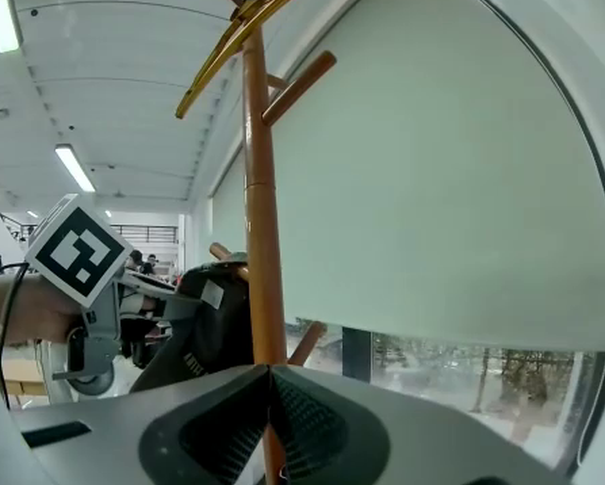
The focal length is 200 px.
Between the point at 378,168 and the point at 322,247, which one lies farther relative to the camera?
the point at 322,247

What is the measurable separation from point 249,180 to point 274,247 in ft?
0.237

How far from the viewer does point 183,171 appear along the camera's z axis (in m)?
2.763

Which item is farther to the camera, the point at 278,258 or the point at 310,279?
the point at 310,279

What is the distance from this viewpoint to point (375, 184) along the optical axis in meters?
0.755

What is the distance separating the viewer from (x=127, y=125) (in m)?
1.597

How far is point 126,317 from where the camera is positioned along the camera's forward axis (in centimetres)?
14.1

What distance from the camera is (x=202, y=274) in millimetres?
233

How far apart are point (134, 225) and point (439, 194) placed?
540.9 cm

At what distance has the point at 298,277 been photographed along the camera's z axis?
1099 mm

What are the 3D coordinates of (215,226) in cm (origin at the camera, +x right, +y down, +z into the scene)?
(-121.7, -24.0, 272.9)

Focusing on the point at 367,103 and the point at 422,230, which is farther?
the point at 367,103

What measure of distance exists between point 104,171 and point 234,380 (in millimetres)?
3578

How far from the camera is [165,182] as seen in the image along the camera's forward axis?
2.869 meters

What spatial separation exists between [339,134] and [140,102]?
196.3 centimetres

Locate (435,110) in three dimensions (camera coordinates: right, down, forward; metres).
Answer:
(0.436, -0.428, 0.566)

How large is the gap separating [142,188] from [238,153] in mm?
2087

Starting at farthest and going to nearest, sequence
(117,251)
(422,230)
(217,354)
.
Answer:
(422,230) → (217,354) → (117,251)

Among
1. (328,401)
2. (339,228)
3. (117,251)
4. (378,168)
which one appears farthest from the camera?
(339,228)

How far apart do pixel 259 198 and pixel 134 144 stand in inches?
112.71

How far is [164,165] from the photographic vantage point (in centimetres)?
248.9

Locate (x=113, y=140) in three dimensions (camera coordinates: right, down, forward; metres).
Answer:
(-2.145, -1.293, 1.684)

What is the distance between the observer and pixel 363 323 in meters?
0.738
